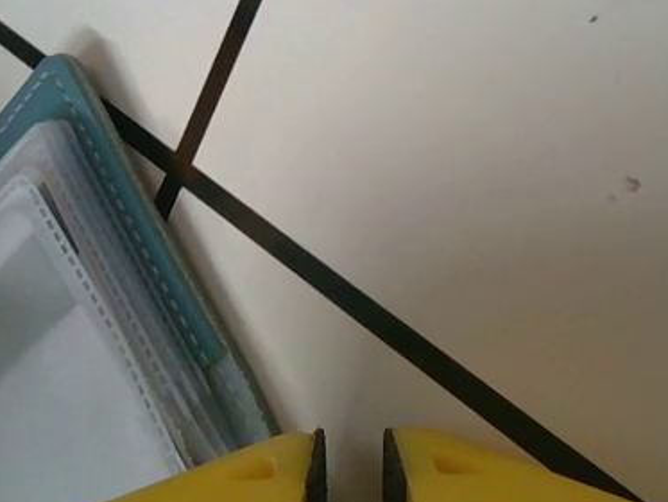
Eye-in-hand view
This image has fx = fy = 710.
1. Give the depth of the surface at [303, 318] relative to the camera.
10.2 cm
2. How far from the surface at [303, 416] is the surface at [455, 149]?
4.4 cm
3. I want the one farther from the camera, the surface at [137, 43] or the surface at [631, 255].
The surface at [137, 43]
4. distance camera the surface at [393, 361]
9.5 cm
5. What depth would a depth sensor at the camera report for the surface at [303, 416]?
10.3 cm
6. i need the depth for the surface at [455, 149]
8.8 cm
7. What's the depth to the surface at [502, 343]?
8.7 cm
